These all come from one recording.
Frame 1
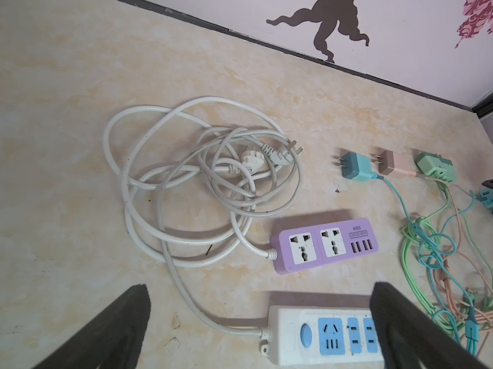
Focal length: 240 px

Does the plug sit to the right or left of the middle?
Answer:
right
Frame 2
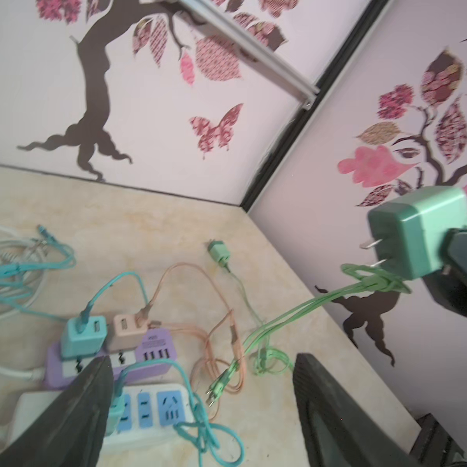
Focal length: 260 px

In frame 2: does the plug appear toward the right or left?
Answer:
left
